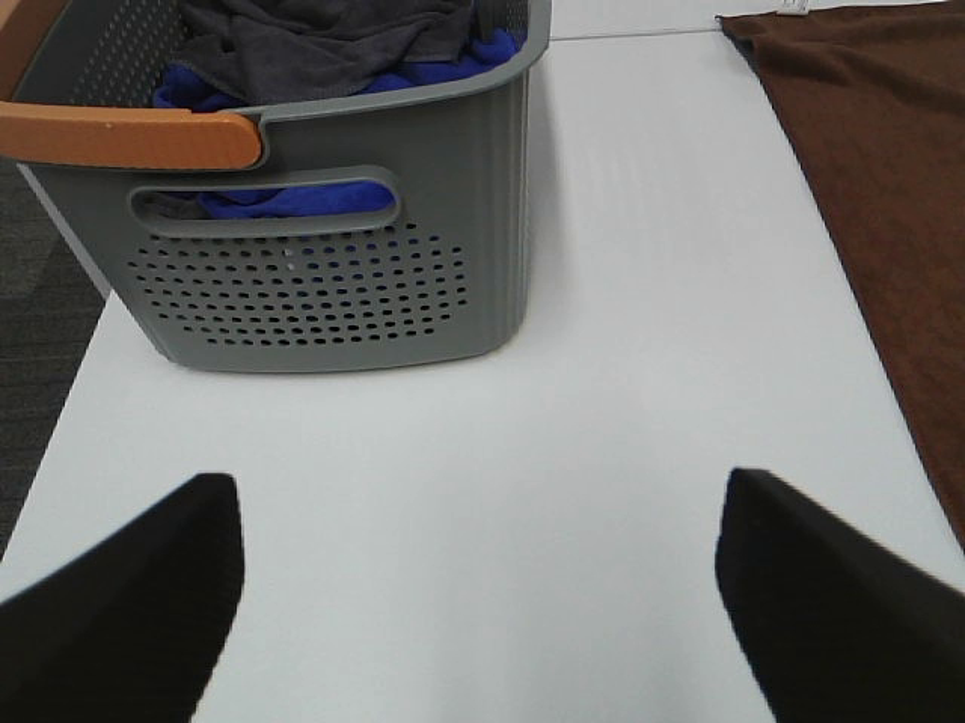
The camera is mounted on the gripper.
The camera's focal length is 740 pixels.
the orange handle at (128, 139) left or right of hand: Left.
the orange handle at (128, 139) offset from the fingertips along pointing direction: 211 millimeters.
